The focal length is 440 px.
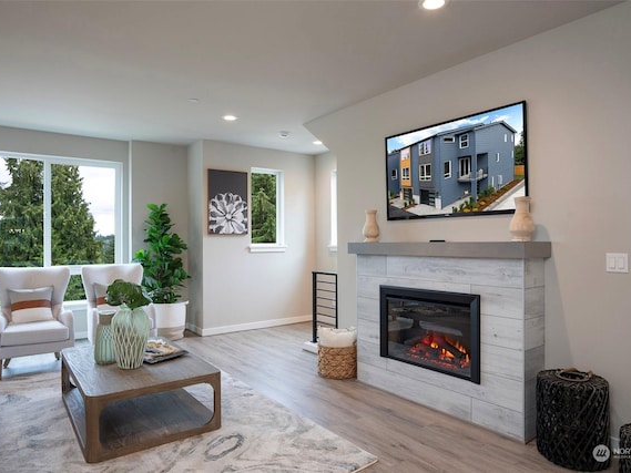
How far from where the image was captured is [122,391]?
2.44 meters

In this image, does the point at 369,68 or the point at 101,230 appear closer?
the point at 369,68

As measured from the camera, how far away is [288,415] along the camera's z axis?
10.0 feet

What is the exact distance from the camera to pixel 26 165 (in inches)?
211

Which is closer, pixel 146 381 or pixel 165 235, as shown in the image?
pixel 146 381

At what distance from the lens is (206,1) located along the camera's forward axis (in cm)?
244

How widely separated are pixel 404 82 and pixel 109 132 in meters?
3.69

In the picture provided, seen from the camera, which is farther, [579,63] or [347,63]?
[347,63]

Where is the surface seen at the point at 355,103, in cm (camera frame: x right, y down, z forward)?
(38, -128, 427)

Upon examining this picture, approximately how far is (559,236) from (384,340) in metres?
1.53

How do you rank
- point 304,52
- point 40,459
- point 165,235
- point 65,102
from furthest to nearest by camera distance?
point 165,235, point 65,102, point 304,52, point 40,459

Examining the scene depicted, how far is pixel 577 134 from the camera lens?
2650mm

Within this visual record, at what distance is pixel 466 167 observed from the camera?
3208mm

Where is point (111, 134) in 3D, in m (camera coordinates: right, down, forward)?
(-2.54, -1.27, 5.55)

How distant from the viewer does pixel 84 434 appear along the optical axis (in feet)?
8.47

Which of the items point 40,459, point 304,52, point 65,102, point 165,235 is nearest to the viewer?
point 40,459

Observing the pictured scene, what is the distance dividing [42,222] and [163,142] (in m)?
1.77

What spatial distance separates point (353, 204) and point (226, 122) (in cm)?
178

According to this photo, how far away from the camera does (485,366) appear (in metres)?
2.87

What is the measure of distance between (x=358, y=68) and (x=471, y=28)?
90 centimetres

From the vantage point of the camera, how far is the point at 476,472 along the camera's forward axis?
2.31 m

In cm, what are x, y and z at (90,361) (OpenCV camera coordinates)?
(-152, 85, 302)

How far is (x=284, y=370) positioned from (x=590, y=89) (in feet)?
10.7
